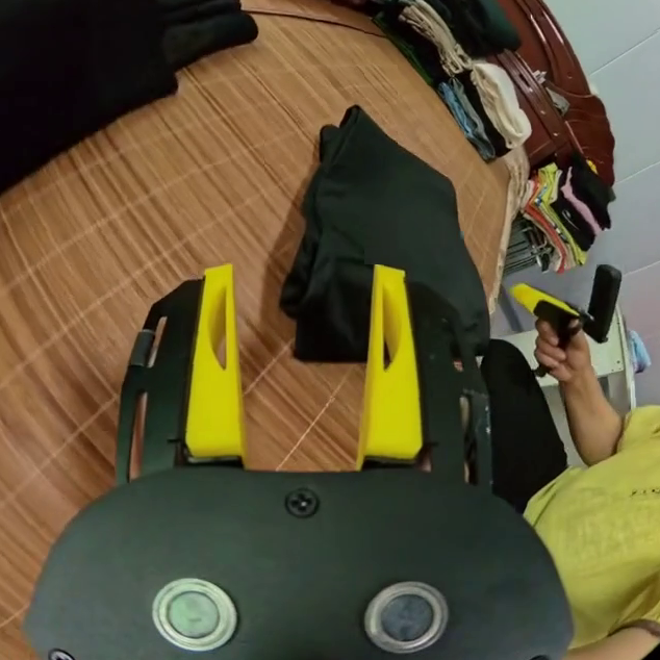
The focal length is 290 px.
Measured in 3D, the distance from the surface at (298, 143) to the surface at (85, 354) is 406 mm.
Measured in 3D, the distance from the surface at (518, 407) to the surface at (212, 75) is 878 mm.
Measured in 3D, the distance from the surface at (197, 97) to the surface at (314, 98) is 245 mm.
